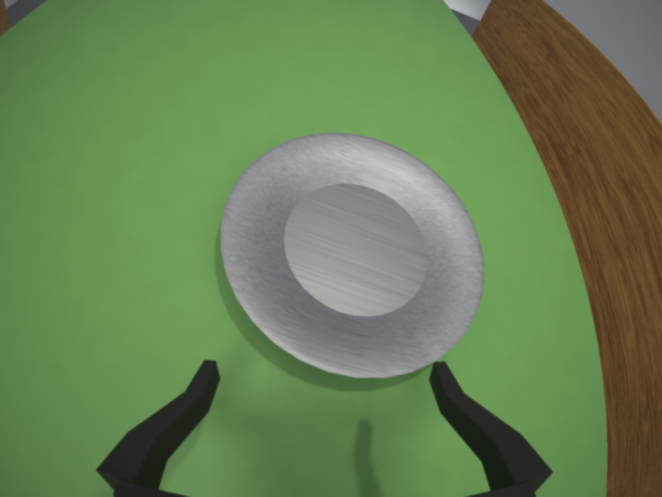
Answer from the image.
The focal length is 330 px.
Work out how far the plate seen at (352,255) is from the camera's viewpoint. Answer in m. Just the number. 0.189
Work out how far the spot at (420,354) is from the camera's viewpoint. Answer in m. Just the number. 0.157
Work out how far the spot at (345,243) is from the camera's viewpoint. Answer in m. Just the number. 0.192
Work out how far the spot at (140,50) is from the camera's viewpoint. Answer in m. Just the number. 0.254
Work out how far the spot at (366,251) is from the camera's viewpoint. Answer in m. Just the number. 0.193
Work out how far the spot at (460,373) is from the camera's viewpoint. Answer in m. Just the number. 0.173
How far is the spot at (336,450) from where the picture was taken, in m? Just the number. 0.140
